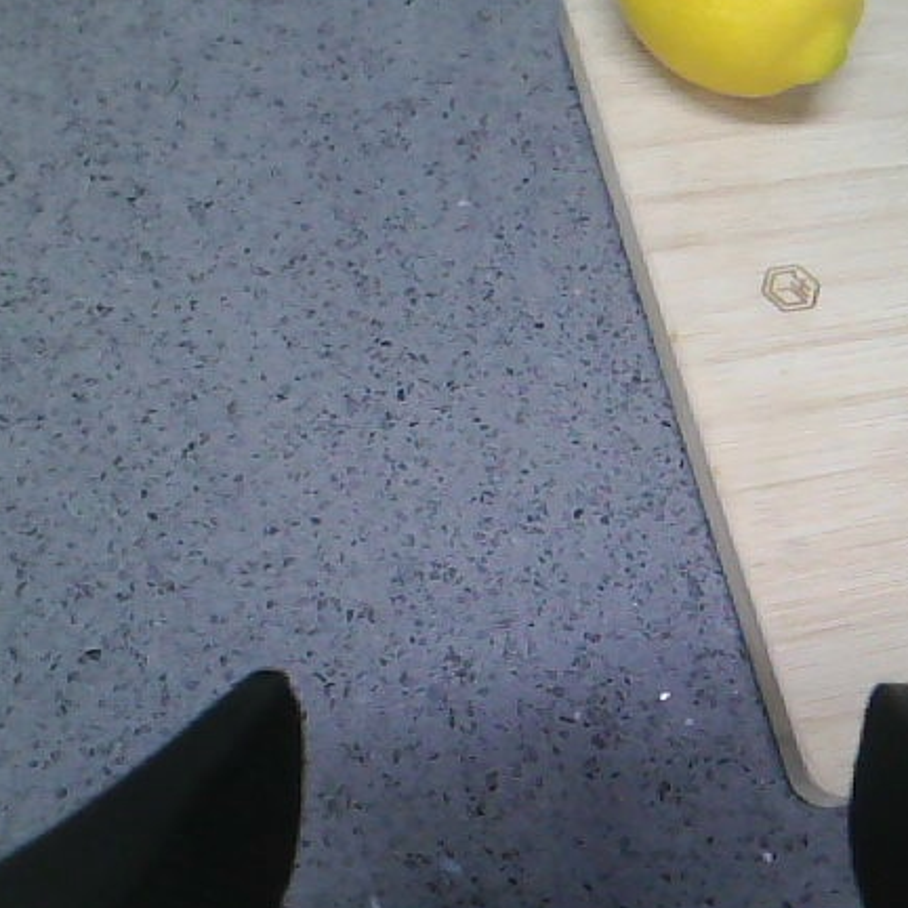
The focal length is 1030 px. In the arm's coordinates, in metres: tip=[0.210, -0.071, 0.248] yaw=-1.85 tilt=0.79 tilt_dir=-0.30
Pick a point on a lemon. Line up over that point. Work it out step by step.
Lemon: pixel (738, 45)
Spot straight below the gripper: (547, 851)
Error right in the picture: about 0.045 m
Error up in the picture: about 0.212 m
Picture right, in the arm's axes = (cos(yaw), sin(yaw)) = (cos(-1.85), sin(-1.85)) = (-0.276, -0.961)
Picture up, in the arm's axes = (-sin(yaw), cos(yaw)) = (0.961, -0.276)
Move = error right * picture right + error up * picture up = 0.045 * (-0.276, -0.961) + 0.212 * (0.961, -0.276) = (0.191, -0.102) m
Target = tip + move = (0.210, -0.071) + (0.191, -0.102) = (0.401, -0.173) m
Distance to move = sqrt(0.191^2 + (-0.102)^2) = 0.217 m
Lined up already (within 0.02 m)? 0.217 >= 0.02, so no
